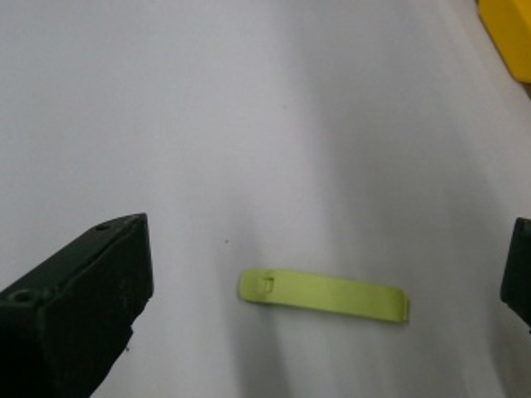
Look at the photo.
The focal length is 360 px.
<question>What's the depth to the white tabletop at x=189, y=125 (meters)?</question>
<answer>0.172 meters</answer>
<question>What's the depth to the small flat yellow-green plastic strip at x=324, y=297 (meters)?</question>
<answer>0.140 meters</answer>
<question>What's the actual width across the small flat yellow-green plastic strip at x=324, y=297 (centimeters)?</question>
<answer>1.4 centimeters</answer>
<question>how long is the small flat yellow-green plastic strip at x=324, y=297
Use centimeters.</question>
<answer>6.8 centimeters</answer>
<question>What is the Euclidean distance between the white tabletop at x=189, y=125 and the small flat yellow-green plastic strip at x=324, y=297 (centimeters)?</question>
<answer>10.1 centimeters</answer>
